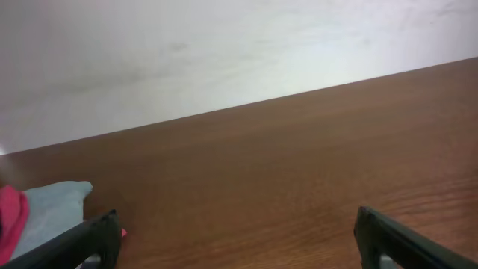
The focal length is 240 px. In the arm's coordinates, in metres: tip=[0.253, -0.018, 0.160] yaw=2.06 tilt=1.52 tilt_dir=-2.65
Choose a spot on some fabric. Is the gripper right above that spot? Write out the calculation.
Fabric: pixel (19, 211)
Spot straight below the gripper: below the picture
Offset right in the picture ≈ -0.296 m
Offset up in the picture ≈ 0.147 m
Picture right, in the arm's axes = (cos(yaw), sin(yaw)) = (cos(2.06), sin(2.06)) = (-0.470, 0.883)
Picture up, in the arm's axes = (-sin(yaw), cos(yaw)) = (-0.883, -0.470)
Move = offset right · picture right + offset up · picture up = -0.296 · (-0.470, 0.883) + 0.147 · (-0.883, -0.470) = (0.009, -0.330) m
Goal = tip + move = (0.253, -0.018) + (0.009, -0.330) = (0.262, -0.348) m
Distance to move = √(0.009² + (-0.330)²) = 0.330 m
Lined up (within 0.02 m)? 0.330 ≥ 0.02, so no
